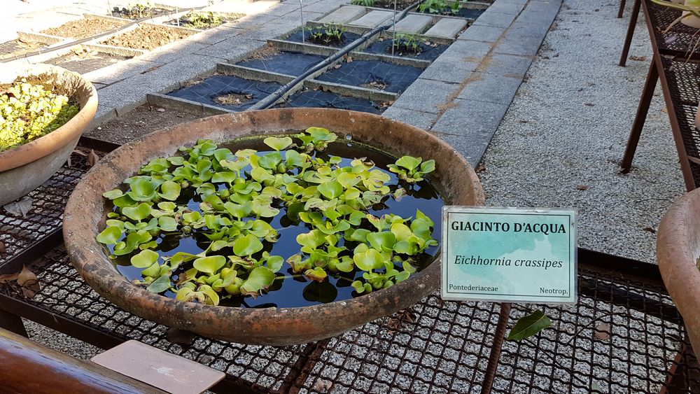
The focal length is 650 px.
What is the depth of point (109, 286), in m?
0.79
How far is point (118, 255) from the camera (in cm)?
92.9
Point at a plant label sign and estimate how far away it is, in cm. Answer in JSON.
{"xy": [509, 255], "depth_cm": 71.0}
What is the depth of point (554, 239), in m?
0.70
